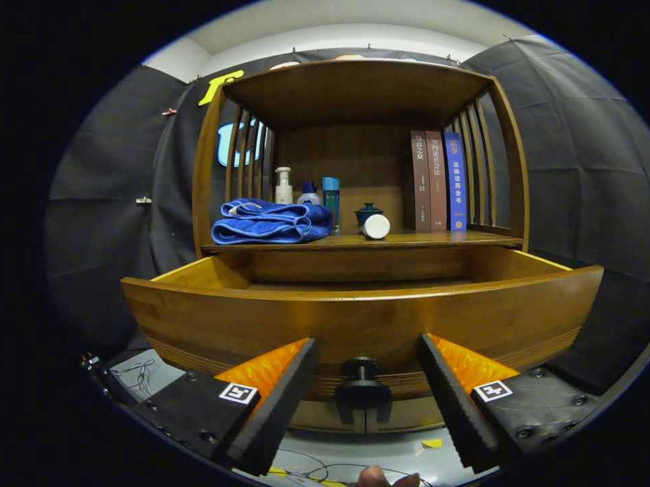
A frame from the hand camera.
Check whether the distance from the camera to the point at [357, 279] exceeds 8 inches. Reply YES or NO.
YES
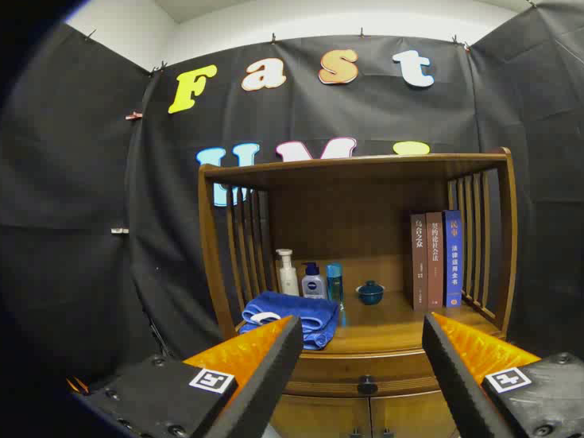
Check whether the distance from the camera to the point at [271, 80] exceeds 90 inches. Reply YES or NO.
NO
